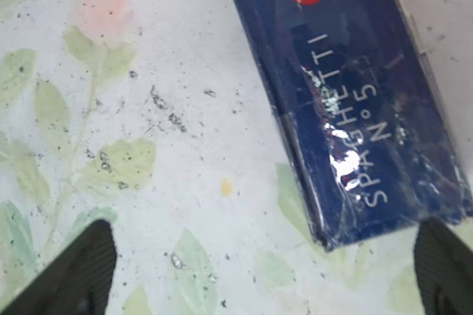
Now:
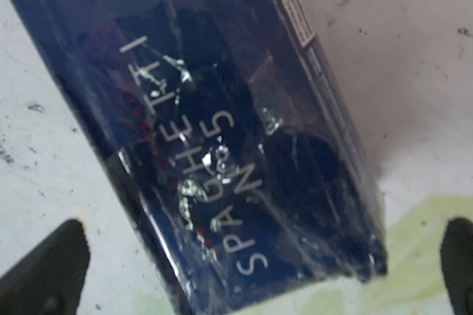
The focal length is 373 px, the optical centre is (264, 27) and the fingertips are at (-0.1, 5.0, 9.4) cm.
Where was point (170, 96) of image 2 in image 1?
[336, 72]
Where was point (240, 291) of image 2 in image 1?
[364, 221]
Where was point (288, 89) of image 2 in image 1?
[412, 77]
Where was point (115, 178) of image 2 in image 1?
[283, 129]
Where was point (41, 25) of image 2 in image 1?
[255, 26]
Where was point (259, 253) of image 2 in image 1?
[381, 191]
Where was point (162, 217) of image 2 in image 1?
[316, 158]
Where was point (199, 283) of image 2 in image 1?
[333, 213]
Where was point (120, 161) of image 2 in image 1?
[290, 117]
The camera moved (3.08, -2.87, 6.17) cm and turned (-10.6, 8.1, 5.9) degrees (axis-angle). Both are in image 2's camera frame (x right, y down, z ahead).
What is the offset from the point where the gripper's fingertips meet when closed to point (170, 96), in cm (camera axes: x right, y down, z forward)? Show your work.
Match in image 1: (336, 72)
Lens distortion: small
Without the rotation = (336, 72) rotated by (10.6, -8.1, -5.9) degrees = (283, -2)
Disparity in x = 283 - 170 = 113 px
Pixels from centre = 283 - 264 = 19 px
Depth = (focal length * move right - pixels from centre * move ahead) / disparity = (373 * 3.08 - 19 * 6.17) / 113 = (1148.84 - 117.23) / 113 = 1031.61 / 113 = 9.1 cm
Right of the camera = (x - centre x) * depth / focal length = (170 - 264) * 9.1 / 373 = -2.3 cm
Down from the camera = (y - centre y) * depth / focal length = (96 - 27) * 9.1 / 373 = 1.7 cm
From the fingertips = (right, down, depth) - fingertips = (-2.3, 1.7, 9.1) - (-0.1, 5.0, 9.4) = (-2.2, -3.3, -0.3) cm
Would closing now pinch that exact spot? no
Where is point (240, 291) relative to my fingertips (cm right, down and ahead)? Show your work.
Match in image 1: (364, 221)
Lens distortion: small
Without the rotation = (364, 221) rotated by (10.6, -8.1, -5.9) degrees = (318, 129)
Disparity in y = 129 - 291 = -162 px
Pixels from centre = 129 - 27 = 102 px
Depth = (focal length * move down - pixels from centre * move ahead) / disparity = (373 * (-2.87) - 102 * 6.17) / (-162) = (-1070.51 - 629.34) / (-162) = -1699.85 / (-162) = 10.5 cm
Right of the camera ~ -0.7 cm
Down from the camera ~ 7.0 cm
From the fingertips = (right, down, depth) - fingertips = (-0.7, 7.0, 10.5) - (-0.1, 5.0, 9.4) = (-0.6, 2.0, 1.1) cm
Would closing now pinch that exact spot? no
